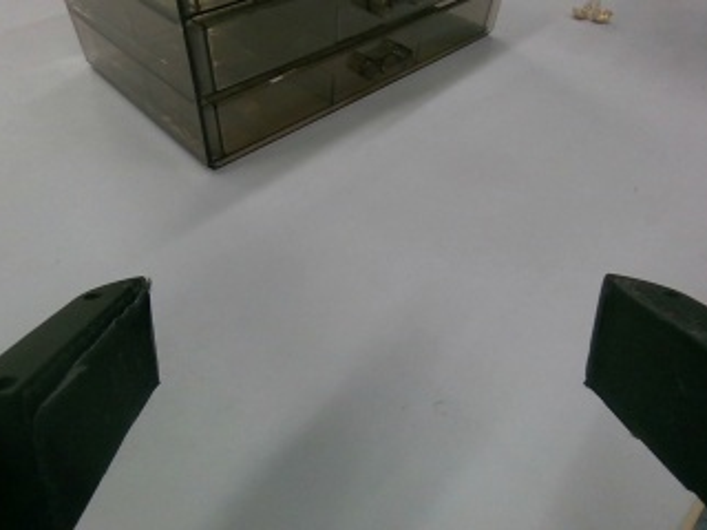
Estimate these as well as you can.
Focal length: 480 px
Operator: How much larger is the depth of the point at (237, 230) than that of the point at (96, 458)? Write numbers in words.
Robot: one hundred thirty-seven millimetres
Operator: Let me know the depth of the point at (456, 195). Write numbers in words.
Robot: two hundred thirty-four millimetres
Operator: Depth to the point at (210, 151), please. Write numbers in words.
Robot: two hundred twenty-three millimetres
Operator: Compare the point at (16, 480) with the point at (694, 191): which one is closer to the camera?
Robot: the point at (16, 480)
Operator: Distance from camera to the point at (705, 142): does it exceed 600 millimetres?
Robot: no
